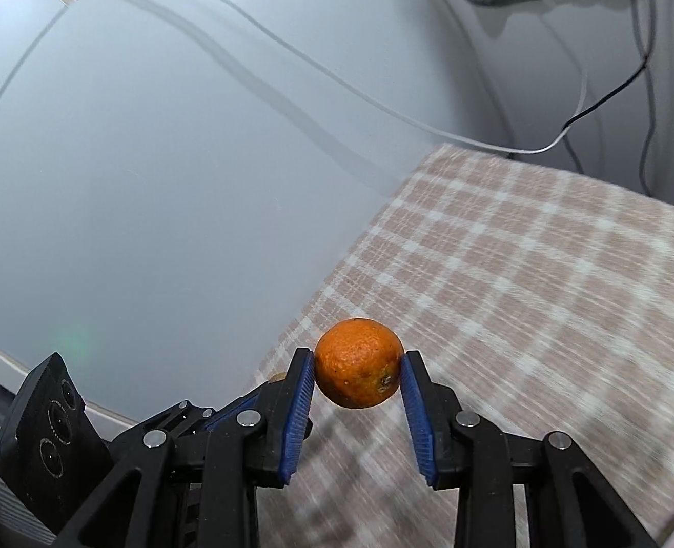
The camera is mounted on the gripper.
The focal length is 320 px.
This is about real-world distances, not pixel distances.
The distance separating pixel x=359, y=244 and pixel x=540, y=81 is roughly 31.4 cm.
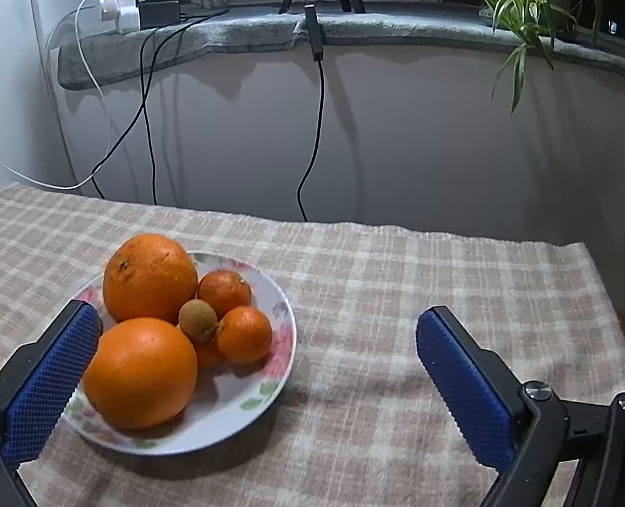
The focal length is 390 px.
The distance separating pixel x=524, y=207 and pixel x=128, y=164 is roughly 64.7 cm.
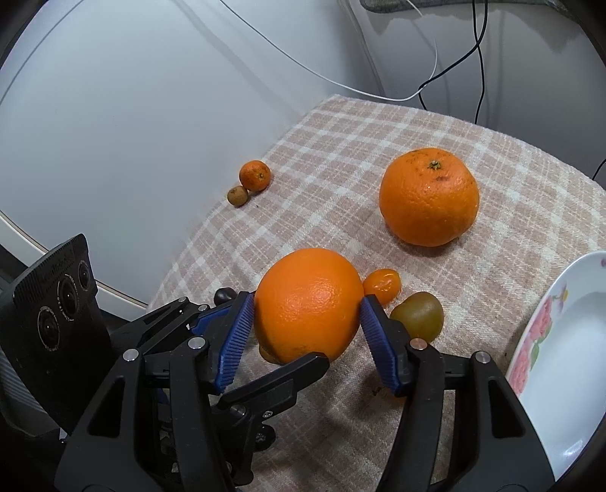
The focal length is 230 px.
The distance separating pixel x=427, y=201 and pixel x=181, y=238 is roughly 31.9 cm.
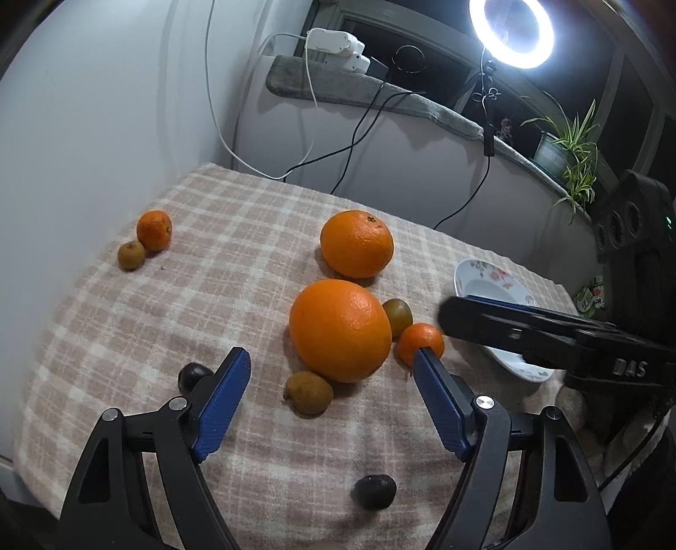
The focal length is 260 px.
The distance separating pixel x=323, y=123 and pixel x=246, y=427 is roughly 50.0 cm.
